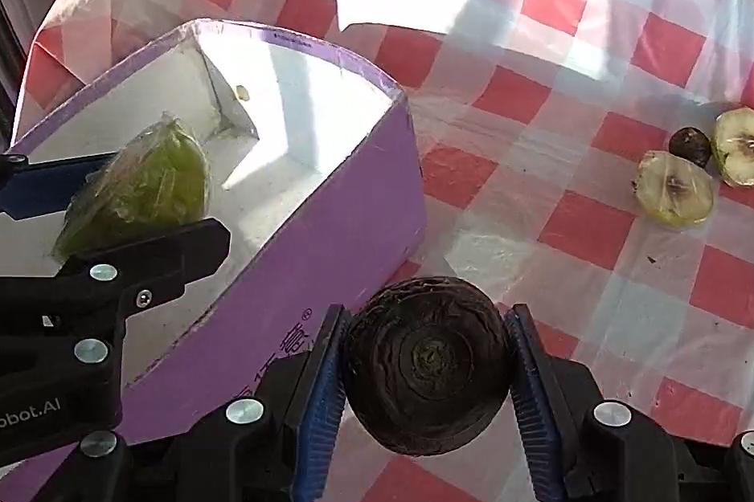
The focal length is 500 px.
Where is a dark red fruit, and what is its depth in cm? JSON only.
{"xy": [425, 366], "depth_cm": 9.8}
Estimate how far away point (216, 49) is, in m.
0.380
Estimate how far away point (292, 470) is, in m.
0.067
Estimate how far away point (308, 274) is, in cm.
23.3
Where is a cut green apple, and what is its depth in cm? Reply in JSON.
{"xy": [747, 141], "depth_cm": 33.7}
